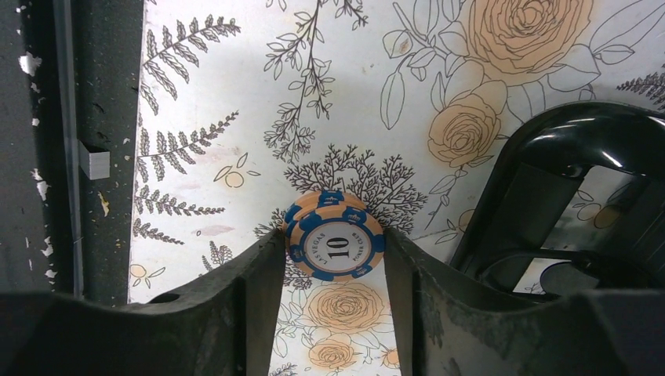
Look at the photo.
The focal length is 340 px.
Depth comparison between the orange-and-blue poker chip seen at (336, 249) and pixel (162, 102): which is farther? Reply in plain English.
The orange-and-blue poker chip seen at (336, 249) is the farther one.
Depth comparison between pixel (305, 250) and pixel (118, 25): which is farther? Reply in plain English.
Pixel (305, 250) is the farther one.
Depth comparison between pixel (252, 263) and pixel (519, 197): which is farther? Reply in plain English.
Pixel (519, 197) is the farther one.
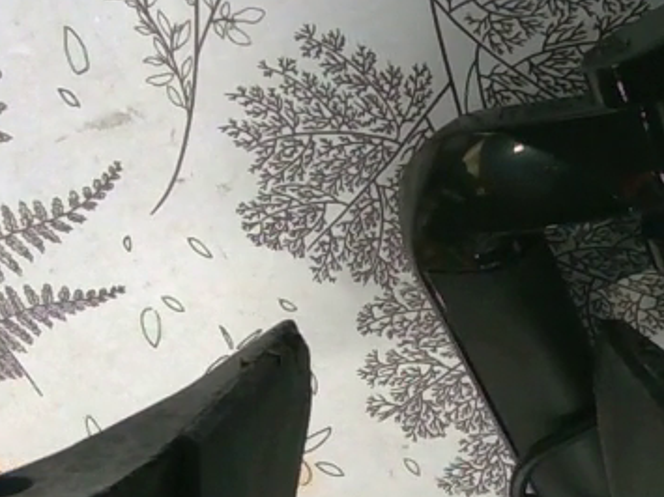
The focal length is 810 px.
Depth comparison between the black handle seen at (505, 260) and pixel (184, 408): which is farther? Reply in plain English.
The black handle seen at (505, 260) is the farther one.
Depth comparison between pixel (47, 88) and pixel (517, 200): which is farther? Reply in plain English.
Pixel (47, 88) is the farther one.
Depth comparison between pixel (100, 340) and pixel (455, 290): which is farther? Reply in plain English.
Pixel (100, 340) is the farther one.
